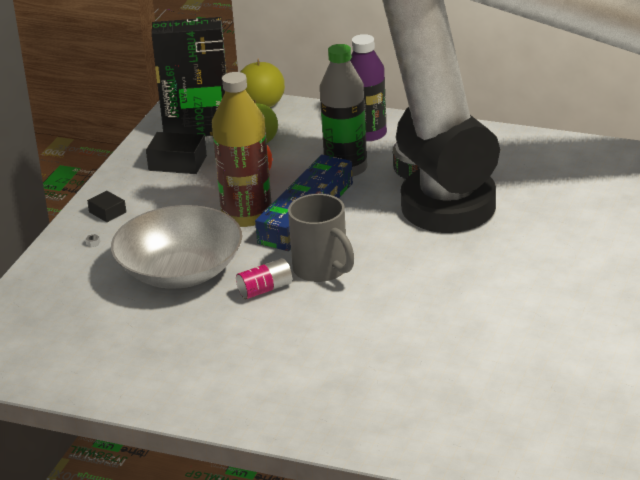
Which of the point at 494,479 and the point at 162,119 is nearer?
the point at 494,479

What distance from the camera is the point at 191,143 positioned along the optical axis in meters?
2.432

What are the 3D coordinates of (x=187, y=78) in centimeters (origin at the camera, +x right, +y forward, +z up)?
(-18.2, 246.4, 22.2)

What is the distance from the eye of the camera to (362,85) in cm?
235.2

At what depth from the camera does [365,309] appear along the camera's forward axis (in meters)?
2.143

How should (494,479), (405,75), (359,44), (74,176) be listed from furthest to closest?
(74,176), (359,44), (405,75), (494,479)

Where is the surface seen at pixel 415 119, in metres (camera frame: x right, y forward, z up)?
(0.118, 2.222, 0.149)

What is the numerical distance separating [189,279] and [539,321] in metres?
0.420

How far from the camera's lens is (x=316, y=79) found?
2.867 m

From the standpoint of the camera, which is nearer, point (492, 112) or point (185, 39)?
point (185, 39)

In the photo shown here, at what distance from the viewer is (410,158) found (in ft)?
7.471

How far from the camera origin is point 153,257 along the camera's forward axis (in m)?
2.255

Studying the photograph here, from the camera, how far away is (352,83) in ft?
7.663

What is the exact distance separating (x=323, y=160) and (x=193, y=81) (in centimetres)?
23.2

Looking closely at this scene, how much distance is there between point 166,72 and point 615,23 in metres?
0.641

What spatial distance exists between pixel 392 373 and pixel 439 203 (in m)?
0.312

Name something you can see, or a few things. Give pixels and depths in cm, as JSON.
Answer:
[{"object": "mug", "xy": [319, 238], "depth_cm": 216.3}, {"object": "box", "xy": [307, 183], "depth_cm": 232.3}]

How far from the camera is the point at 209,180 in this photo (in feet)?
7.920
